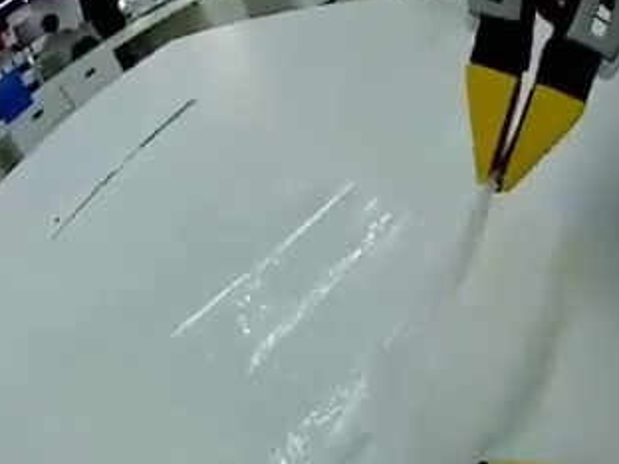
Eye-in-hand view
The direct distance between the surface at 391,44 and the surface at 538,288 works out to 44cm.
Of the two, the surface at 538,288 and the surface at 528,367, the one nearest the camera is the surface at 528,367.
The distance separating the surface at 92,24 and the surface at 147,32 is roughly 84cm.
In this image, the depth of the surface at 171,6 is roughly 269cm.
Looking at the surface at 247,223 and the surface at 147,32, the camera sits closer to the surface at 247,223.
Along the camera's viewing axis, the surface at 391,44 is 53cm out.
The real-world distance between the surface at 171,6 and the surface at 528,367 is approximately 327cm.
